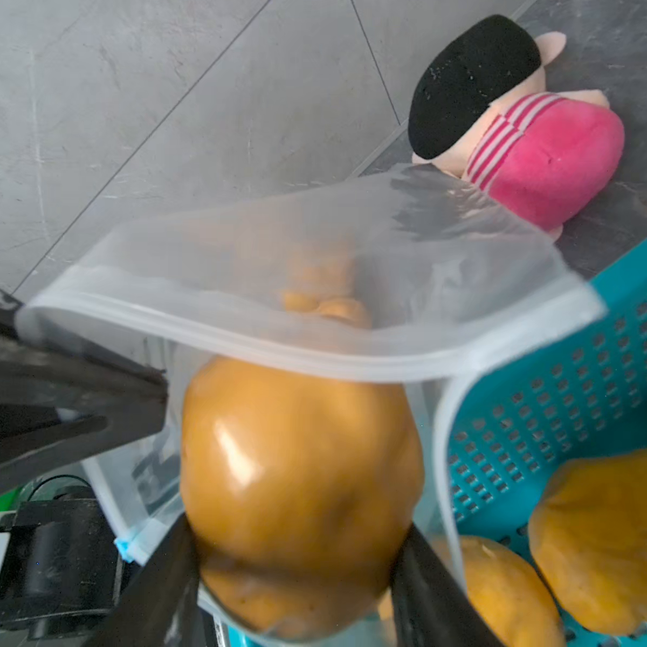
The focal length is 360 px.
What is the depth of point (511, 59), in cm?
28.6
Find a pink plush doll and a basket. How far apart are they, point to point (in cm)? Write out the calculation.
Pink plush doll: at (530, 142), depth ≈ 25.5 cm
Basket: at (530, 416), depth ≈ 18.3 cm
Offset across the image ≈ 16.9 cm
Depth offset = 25.5 − 18.3 = 7.2 cm
Distance = √(offset across the image² + depth offset²) = √(16.9² + 7.2²) = 18.4 cm
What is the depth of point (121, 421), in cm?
10.6
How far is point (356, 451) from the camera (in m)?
0.07
